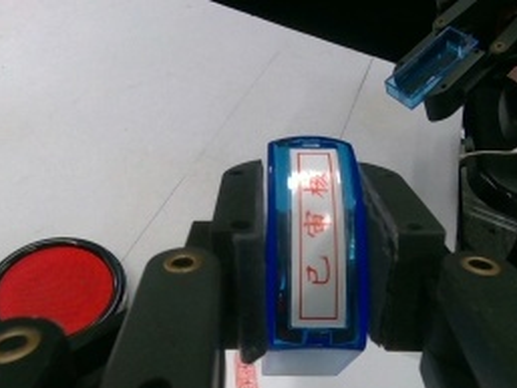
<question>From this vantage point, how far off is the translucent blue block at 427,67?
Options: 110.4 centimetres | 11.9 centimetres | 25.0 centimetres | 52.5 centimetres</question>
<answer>25.0 centimetres</answer>
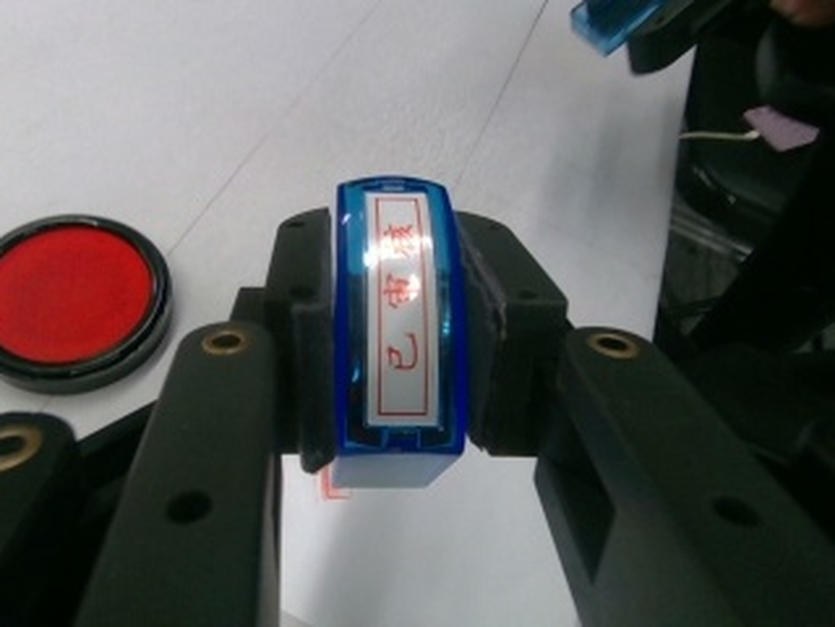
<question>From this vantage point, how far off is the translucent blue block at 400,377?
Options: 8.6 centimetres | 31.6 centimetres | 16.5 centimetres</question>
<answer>8.6 centimetres</answer>
